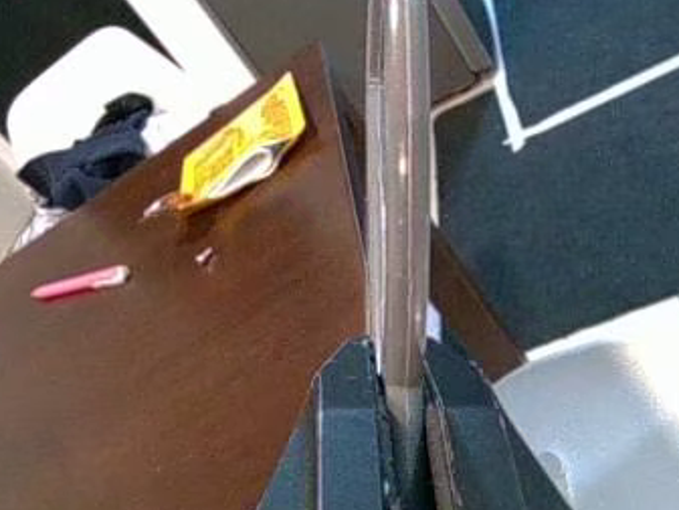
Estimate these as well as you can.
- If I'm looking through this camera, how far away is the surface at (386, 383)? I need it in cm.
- 8.9 cm.
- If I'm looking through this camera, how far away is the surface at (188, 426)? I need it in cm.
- 41.5 cm.
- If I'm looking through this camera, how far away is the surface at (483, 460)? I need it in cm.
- 7.8 cm.
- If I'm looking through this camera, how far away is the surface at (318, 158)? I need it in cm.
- 56.3 cm.
